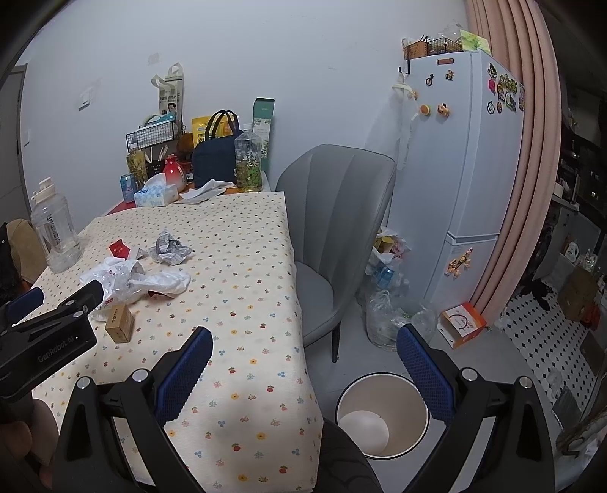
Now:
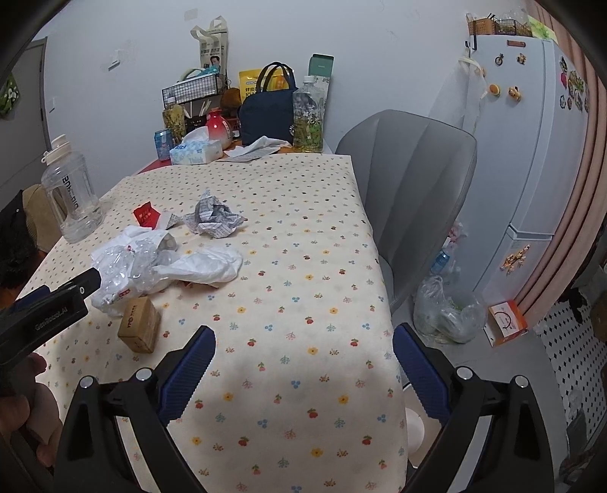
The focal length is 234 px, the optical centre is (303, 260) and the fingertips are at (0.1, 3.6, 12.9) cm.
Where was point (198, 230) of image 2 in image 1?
[159, 260]
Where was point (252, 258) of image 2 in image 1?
[197, 277]
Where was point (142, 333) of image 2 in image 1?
[122, 326]
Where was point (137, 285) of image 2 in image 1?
[118, 295]
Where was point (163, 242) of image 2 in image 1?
[134, 269]
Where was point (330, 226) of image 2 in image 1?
[256, 251]
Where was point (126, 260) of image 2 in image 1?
[109, 279]
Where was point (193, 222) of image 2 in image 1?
[155, 253]
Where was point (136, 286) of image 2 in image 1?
[117, 296]
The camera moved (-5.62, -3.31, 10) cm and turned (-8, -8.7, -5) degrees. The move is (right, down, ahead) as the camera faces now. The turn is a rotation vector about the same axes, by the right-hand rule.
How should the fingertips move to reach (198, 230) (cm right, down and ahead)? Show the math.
In image 1: (159, 260)
Lens distortion: large, but it has little effect on this depth
Without the rotation = (159, 260) rotated by (8, 8.7, 5) degrees = (205, 218)
Disparity in y = 218 − 230 = -12 px
Pixels from centre = 218 − 260 = -42 px
Depth = (focal length × move down − pixels from centre × move ahead) / disparity = (234 × (-3.31) − (-42) × 10) / (-12) = (-774.54 − (-420)) / (-12) = -354.54 / (-12) = 29.5 cm
Right of the camera ≈ -14.4 cm
Down from the camera ≈ -4.0 cm
From the fingertips = (right, down, depth) − fingertips = (-14.4, -4.0, 29.5) − (0.1, 3.6, 12.9) = (-14.5, -7.6, 16.6) cm
Between the fingers? no
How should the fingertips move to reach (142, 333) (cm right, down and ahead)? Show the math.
In image 1: (122, 326)
Lens distortion: large, but it has little effect on this depth
Without the rotation = (122, 326) rotated by (8, 8.7, 5) degrees = (173, 275)
Disparity in y = 275 − 333 = -58 px
Pixels from centre = 275 − 260 = 15 px
Depth = (focal length × move down − pixels from centre × move ahead) / disparity = (234 × (-3.31) − 15 × 10) / (-58) = (-774.54 − 150) / (-58) = -924.54 / (-58) = 15.9 cm
Right of the camera ≈ -13.9 cm
Down from the camera ≈ 6.3 cm
From the fingertips = (right, down, depth) − fingertips = (-13.9, 6.3, 15.9) − (0.1, 3.6, 12.9) = (-14.0, 2.7, 3.0) cm
Between the fingers? no
